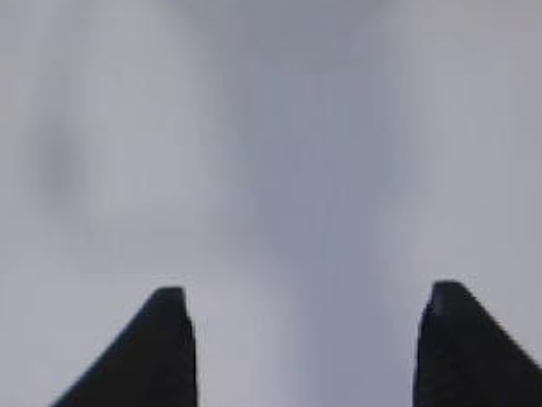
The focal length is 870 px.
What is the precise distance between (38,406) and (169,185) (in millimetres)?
99

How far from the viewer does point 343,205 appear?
35.7 centimetres

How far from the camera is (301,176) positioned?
1.166 feet

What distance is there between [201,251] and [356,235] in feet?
0.21

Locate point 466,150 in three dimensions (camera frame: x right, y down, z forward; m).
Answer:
(0.081, -0.022, 0.359)

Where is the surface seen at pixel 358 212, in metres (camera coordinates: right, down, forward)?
(0.036, 0.004, 0.358)

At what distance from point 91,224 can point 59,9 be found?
0.09m

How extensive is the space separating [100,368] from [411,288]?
27.7 centimetres

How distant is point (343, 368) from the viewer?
1.192 feet

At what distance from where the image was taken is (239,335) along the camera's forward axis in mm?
359

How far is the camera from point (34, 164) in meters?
0.35

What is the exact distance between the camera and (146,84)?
0.35 meters

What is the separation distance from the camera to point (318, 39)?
35.1cm

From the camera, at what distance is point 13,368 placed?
35.4 cm

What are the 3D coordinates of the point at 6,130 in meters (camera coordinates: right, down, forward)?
(-0.103, -0.029, 0.346)

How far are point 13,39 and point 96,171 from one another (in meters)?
0.06

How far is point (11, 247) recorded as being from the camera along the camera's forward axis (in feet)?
1.15

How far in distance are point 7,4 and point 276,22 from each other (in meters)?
0.10
